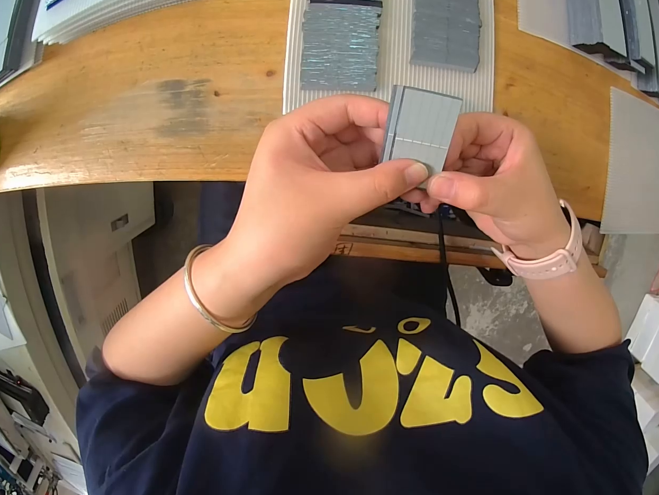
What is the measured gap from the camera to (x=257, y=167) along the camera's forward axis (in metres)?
0.16

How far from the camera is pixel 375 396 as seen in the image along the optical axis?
0.632ft

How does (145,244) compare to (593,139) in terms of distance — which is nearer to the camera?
(593,139)

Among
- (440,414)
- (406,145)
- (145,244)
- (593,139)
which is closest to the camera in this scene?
(406,145)

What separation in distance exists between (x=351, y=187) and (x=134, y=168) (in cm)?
19.3

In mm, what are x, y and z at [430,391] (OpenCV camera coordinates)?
(66, 96, 193)

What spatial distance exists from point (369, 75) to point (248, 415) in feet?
0.76

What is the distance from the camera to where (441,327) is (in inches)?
9.65

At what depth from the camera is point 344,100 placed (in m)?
0.15

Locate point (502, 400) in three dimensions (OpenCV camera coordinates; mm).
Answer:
(113, 102, 176)

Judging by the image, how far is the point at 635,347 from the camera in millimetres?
1163

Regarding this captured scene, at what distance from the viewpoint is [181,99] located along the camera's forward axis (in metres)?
0.21

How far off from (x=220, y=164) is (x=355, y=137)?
4.33 inches

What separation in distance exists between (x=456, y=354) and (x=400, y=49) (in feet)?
0.74

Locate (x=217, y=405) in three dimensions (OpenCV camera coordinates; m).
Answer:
(-0.072, 0.095, 0.174)

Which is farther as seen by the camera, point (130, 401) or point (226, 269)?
point (130, 401)

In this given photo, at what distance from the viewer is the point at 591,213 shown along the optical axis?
24.7 centimetres

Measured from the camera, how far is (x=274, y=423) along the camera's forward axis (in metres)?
0.16

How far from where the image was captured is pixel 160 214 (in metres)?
0.93

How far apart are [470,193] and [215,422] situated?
190 millimetres

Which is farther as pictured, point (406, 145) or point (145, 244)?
point (145, 244)

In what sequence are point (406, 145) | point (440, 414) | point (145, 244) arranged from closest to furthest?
1. point (406, 145)
2. point (440, 414)
3. point (145, 244)

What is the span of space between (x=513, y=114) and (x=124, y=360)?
362 mm
